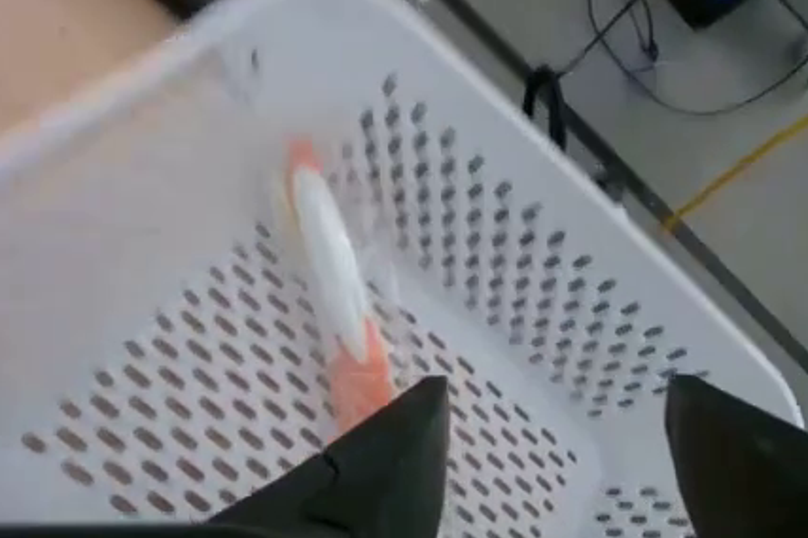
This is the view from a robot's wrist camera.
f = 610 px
how far do I still have to push forward to be even with the white bin seen at (513, 273)
A rough figure will do. 92 mm.
How far must the arm move sideways so the gripper is aligned with the white bin seen at (513, 273)? A rough figure will do. 5 mm to the left.
